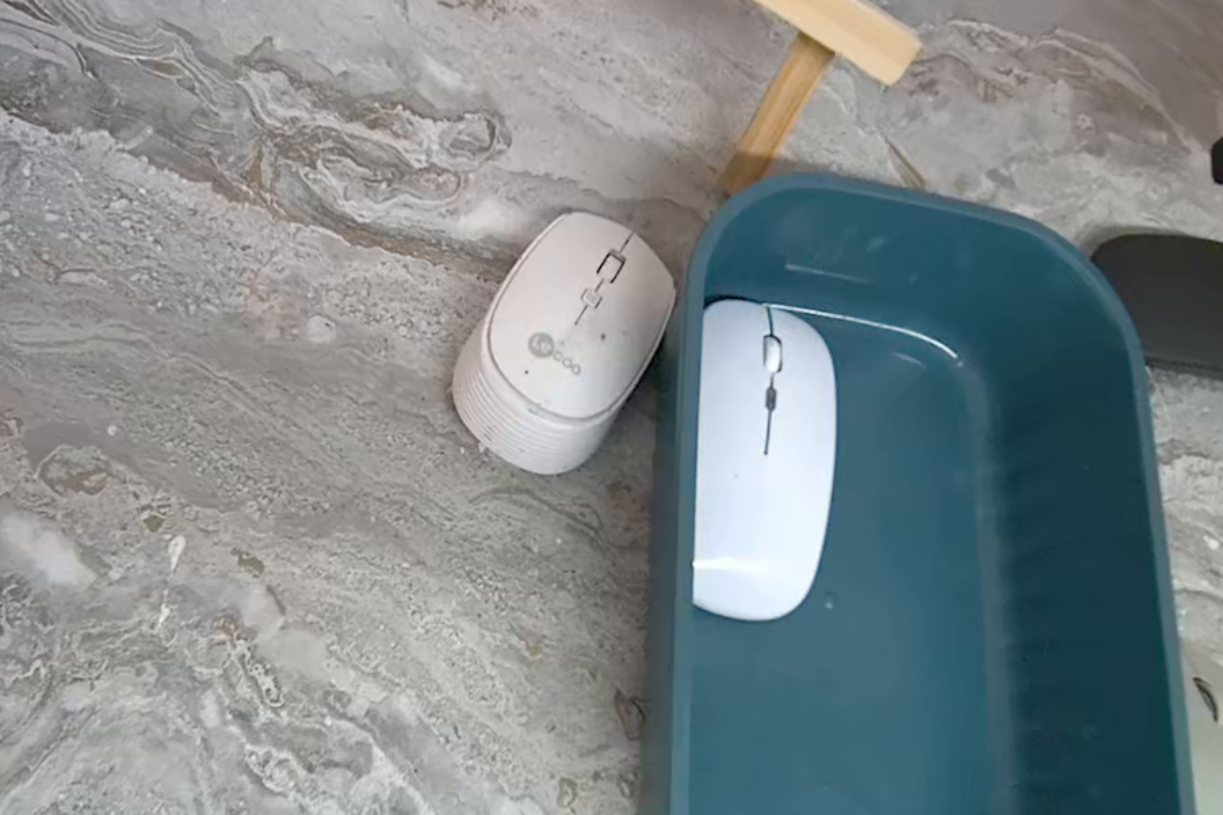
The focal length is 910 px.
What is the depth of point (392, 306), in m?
0.33
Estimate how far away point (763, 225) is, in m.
0.30
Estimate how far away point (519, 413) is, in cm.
30.2
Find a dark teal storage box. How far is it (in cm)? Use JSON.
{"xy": [916, 765], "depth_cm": 31.8}
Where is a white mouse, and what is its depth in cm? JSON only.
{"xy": [772, 387], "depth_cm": 31.0}
